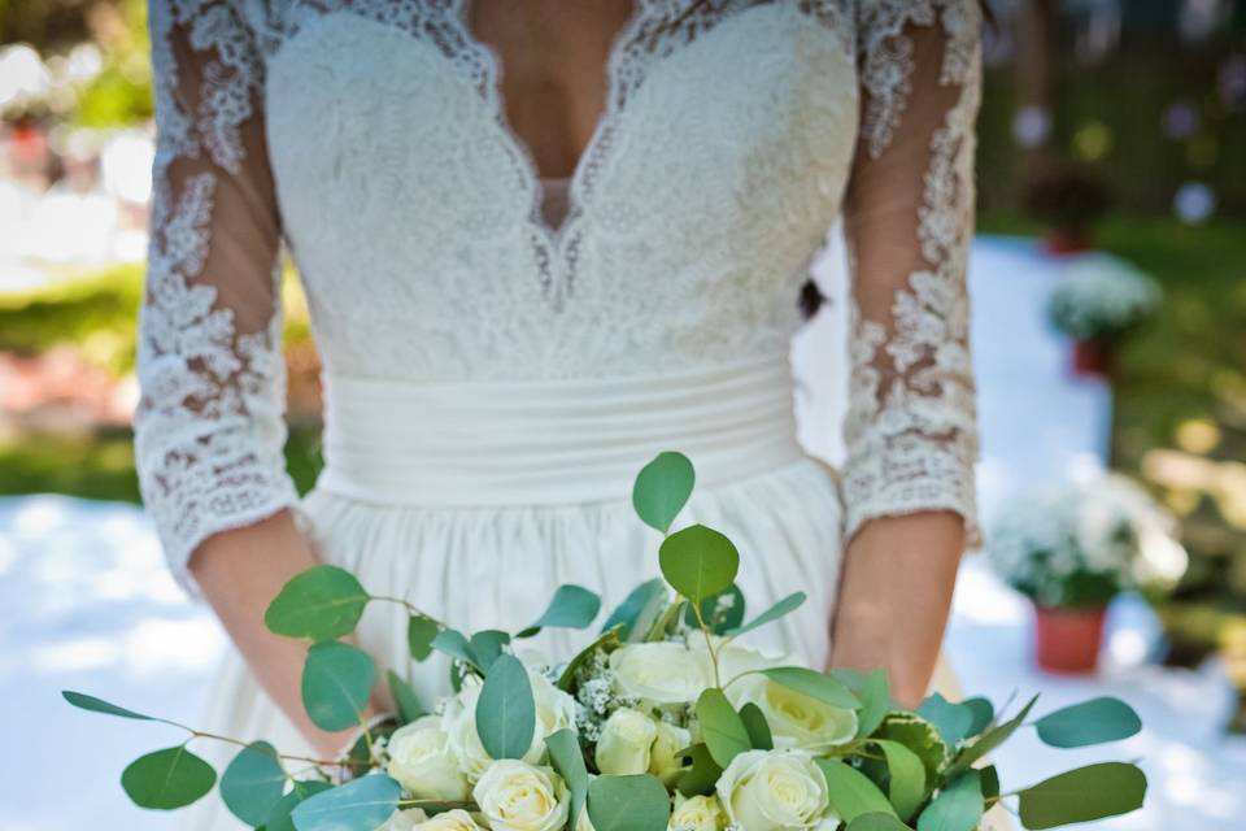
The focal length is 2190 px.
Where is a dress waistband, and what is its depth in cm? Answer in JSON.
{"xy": [550, 434], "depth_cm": 132.1}
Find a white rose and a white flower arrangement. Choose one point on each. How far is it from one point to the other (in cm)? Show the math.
White rose: pixel (470, 739), depth ≈ 105.1 cm
White flower arrangement: pixel (1085, 542), depth ≈ 296.1 cm
Offset in the image plane ≈ 69.8 cm
Depth offset = 296.1 - 105.1 = 191.0 cm
Straight-line distance = sqrt(offset in the image plane^2 + depth offset^2) = sqrt(69.8^2 + 191.0^2) = 203.4 cm
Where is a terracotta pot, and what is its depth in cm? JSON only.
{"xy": [1068, 639], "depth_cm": 306.8}
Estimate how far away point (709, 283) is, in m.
1.330
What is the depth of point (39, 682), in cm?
318.9
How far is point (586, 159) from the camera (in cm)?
130.0
